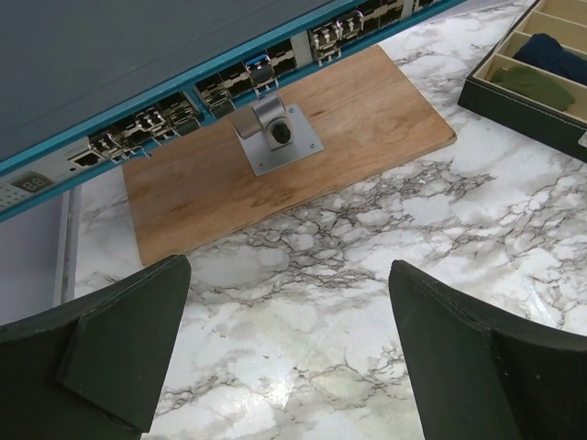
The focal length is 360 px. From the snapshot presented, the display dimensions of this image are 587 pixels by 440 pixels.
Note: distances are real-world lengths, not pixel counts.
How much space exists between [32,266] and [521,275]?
1.925 ft

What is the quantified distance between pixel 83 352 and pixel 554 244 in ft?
1.55

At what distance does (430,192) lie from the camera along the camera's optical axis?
455 mm

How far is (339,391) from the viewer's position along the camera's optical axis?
0.36m

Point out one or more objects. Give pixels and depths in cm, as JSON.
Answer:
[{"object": "wooden board", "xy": [367, 119], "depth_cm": 50.8}]

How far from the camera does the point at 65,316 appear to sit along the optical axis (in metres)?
0.08

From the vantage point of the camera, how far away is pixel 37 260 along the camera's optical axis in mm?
461

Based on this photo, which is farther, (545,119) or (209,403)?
(545,119)

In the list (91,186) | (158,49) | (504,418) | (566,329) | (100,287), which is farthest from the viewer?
(91,186)

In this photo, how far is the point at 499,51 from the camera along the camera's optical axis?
504mm

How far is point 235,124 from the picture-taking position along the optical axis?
43.9cm

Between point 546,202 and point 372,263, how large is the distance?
227 millimetres

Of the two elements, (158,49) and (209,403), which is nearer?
(158,49)

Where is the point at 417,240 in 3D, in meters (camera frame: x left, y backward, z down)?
(-0.145, -0.426, 0.019)

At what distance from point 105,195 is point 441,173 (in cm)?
46.5

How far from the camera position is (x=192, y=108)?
20.9 centimetres

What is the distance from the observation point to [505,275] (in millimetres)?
395

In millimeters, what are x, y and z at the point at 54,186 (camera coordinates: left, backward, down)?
(153, -225, -24)
